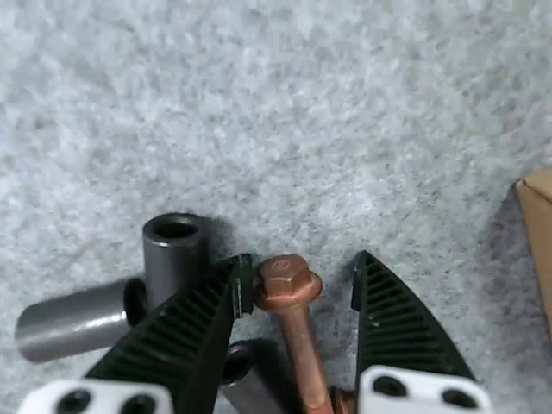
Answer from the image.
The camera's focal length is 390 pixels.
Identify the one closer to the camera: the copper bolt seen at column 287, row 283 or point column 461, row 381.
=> point column 461, row 381
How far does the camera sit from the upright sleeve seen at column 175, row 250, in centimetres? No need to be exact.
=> roughly 12 cm
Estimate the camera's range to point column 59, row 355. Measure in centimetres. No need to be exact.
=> roughly 13 cm
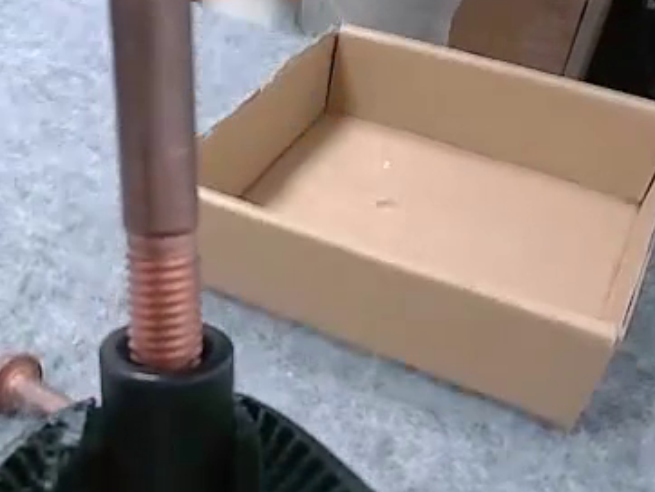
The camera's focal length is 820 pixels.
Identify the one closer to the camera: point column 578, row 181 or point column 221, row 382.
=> point column 221, row 382
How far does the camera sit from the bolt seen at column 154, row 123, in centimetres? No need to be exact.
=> roughly 10 cm
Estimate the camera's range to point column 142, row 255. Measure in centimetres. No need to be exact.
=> roughly 11 cm
